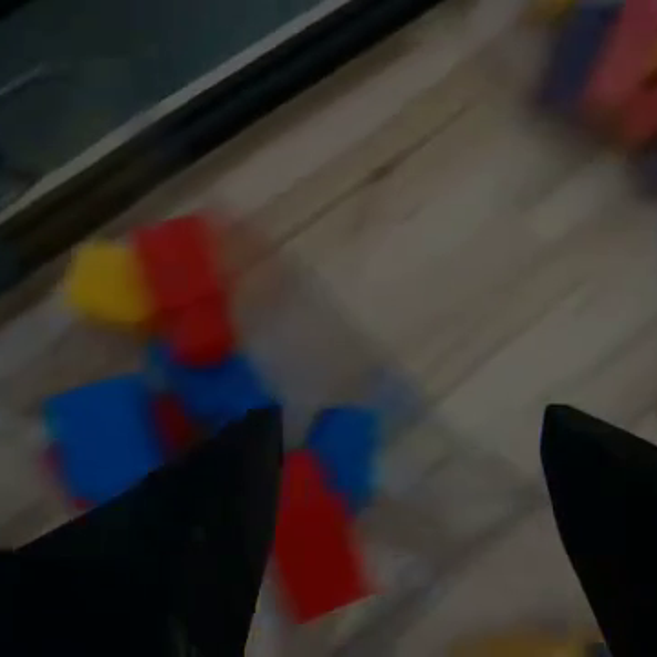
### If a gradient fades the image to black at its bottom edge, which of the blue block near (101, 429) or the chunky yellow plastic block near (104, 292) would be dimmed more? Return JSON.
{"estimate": "the blue block"}

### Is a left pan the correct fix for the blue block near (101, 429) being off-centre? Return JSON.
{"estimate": "yes"}

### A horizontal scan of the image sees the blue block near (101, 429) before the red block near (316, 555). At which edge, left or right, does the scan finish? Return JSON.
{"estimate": "right"}

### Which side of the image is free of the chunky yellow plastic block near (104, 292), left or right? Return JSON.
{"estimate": "right"}

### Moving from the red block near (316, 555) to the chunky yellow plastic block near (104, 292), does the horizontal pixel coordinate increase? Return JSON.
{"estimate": "no"}

